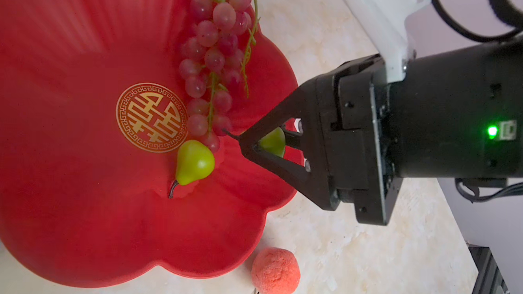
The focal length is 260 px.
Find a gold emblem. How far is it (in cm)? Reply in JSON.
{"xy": [152, 117], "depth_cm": 22.6}
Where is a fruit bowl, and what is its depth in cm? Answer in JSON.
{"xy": [16, 84], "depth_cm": 16.6}
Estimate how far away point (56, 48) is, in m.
0.191
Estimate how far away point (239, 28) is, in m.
0.224
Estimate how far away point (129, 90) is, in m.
0.221
